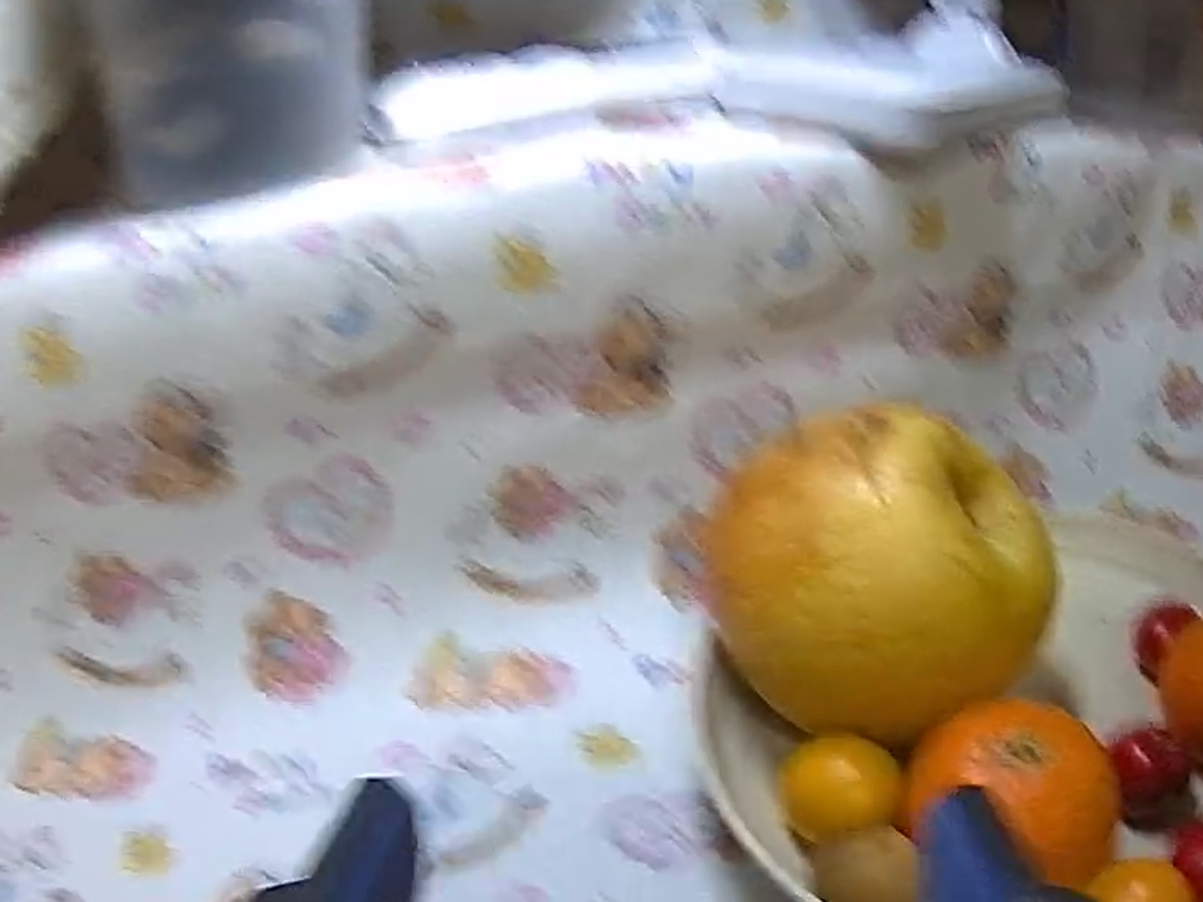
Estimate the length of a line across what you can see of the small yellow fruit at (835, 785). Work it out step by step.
True size ≈ 2.8 cm
Opposite edges: (782, 800), (899, 768)
Size in the image = √((899 - 782)² + (800 - 768)²) = 121 px
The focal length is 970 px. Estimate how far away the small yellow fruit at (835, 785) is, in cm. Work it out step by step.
Depth = focal length · true size / size in the image = 970 · 2.8 / 121 = 22.4 cm
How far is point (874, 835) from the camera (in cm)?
19.8
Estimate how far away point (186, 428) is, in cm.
24.1
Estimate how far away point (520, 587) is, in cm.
30.1
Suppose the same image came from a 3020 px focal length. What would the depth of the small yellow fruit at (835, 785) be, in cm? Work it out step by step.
Depth = focal length · true size / size in the image = 3020 · 2.8 / 121 = 69.9 cm
